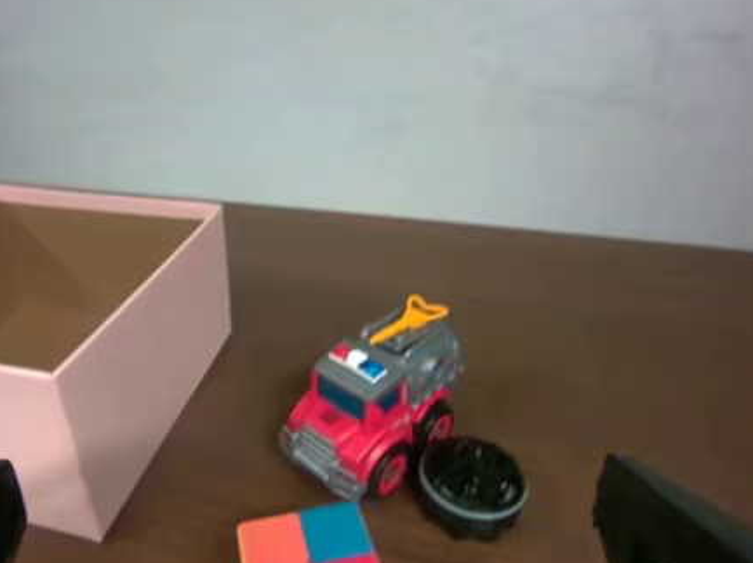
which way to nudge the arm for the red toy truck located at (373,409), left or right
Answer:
Right.
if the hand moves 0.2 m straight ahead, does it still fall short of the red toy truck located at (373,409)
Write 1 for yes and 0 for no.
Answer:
0
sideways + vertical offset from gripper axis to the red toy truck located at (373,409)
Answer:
0.04 m right / 0.10 m down.
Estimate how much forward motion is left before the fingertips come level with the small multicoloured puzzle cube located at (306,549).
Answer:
0.08 m.
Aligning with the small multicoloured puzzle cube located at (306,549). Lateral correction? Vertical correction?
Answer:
0.00 m right / 0.11 m down.
